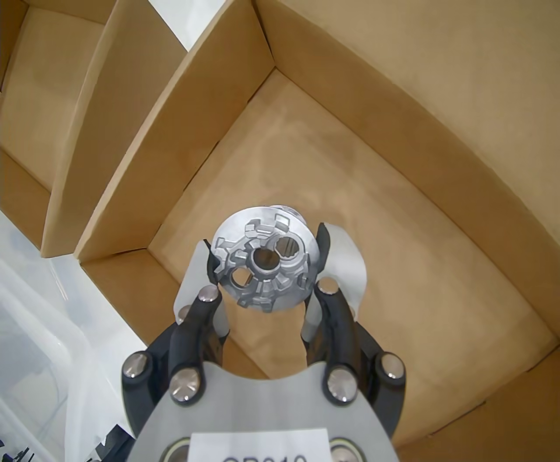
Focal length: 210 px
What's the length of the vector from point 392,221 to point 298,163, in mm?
89
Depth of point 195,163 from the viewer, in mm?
183
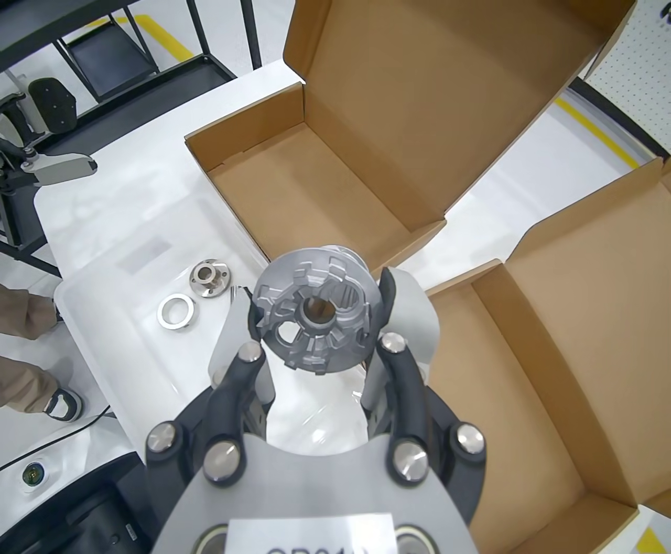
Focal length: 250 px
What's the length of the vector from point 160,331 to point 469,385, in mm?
404
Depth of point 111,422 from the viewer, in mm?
554
